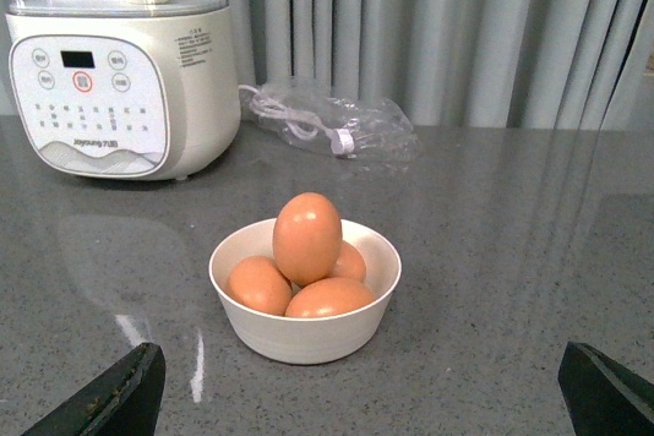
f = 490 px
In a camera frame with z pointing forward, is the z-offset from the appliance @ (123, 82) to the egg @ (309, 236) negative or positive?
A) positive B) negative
B
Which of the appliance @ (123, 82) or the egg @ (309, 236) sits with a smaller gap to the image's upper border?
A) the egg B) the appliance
B
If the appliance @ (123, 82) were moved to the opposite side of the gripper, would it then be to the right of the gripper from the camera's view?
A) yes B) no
A
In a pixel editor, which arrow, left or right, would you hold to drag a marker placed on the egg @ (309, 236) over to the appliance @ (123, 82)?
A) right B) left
B
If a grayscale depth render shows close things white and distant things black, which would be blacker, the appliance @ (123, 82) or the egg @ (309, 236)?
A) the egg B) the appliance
B
